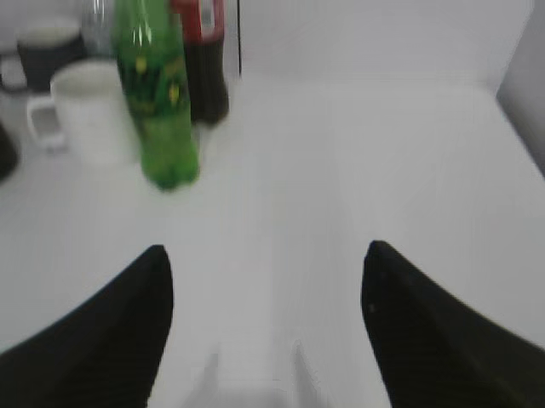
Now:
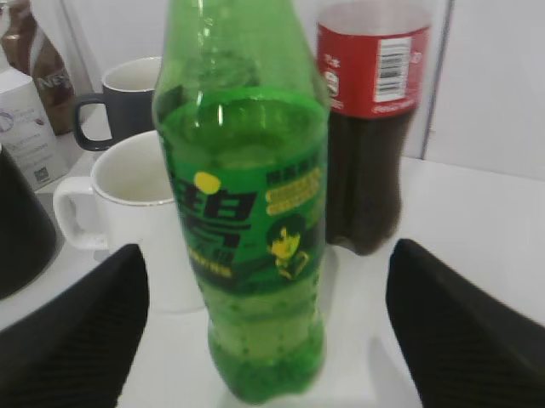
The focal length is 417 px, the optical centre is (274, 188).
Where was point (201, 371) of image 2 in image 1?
[140, 184]
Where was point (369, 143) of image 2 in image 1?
[203, 59]
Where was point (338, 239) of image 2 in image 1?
[198, 120]
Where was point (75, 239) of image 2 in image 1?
[39, 140]
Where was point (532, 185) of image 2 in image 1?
[298, 82]
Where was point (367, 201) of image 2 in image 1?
[209, 94]
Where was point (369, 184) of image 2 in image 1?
[208, 84]
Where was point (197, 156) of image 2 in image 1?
[135, 53]
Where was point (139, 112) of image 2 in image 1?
[48, 62]
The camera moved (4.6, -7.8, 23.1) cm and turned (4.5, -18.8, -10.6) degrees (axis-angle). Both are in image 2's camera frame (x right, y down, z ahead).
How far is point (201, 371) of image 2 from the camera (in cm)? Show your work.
In image 1: (140, 184)
Lens distortion: small
Corrected for the turn = (140, 184) rotated by (-4.5, 18.8, 10.6) degrees = (280, 205)
Parallax in y = 205 − 371 = -166 px
Pixels from centre = 205 − 188 = 17 px
Depth = (focal length × move down − pixels from centre × move ahead) / parallax = (417 × (-7.8) − 17 × 23.1) / (-166) = (-3252.6 − 392.7) / (-166) = -3645.3 / (-166) = 22.0 cm
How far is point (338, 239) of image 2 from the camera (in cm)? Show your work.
In image 1: (198, 120)
Lens distortion: small
Corrected for the turn = (198, 120) rotated by (-4.5, 18.8, 10.6) degrees = (346, 153)
Parallax in y = 153 − 239 = -86 px
Pixels from centre = 153 − 188 = -35 px
Depth = (focal length × move down − pixels from centre × move ahead) / parallax = (417 × (-7.8) − (-35) × 23.1) / (-86) = (-3252.6 − (-808.5)) / (-86) = -2444.1 / (-86) = 28.4 cm
